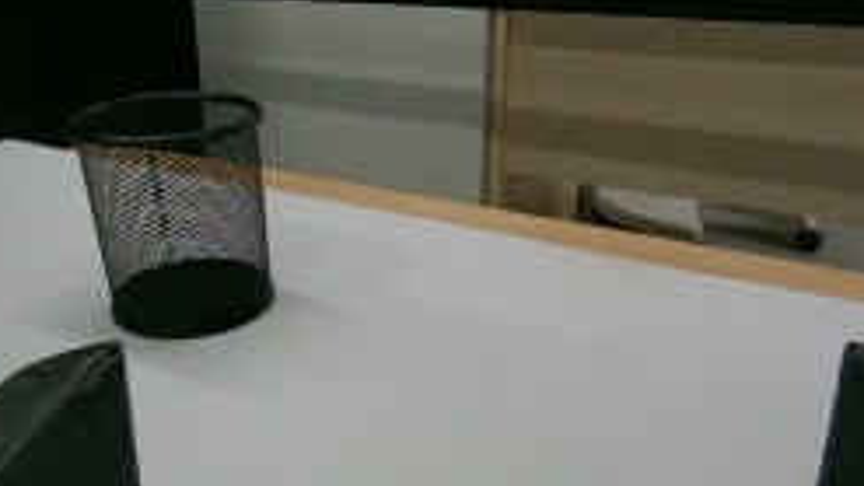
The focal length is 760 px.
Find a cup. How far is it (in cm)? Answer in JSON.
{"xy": [166, 141], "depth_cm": 31.7}
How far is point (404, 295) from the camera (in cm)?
40.1
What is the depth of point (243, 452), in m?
0.284
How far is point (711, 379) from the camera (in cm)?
32.6
